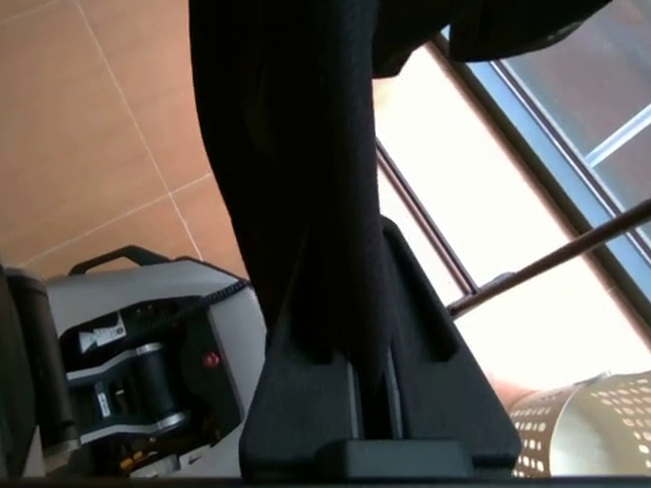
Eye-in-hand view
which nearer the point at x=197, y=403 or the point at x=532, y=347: the point at x=197, y=403
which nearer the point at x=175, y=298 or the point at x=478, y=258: the point at x=175, y=298
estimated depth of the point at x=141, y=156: 125.2 cm
